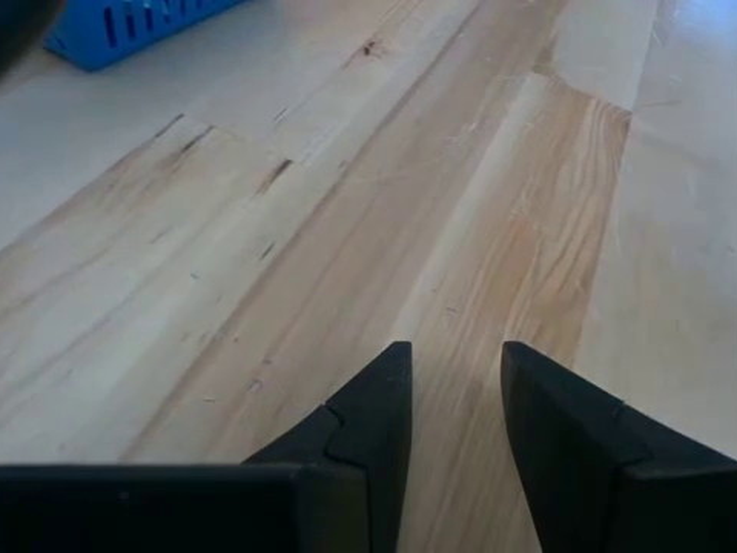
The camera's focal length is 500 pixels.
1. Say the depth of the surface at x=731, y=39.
Approximately 249 millimetres.
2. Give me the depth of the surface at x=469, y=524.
98 millimetres.
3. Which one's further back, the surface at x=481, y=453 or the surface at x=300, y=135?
Probably the surface at x=300, y=135.
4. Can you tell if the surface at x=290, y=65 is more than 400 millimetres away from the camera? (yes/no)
no
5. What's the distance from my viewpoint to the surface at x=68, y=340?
Depth: 113 millimetres.
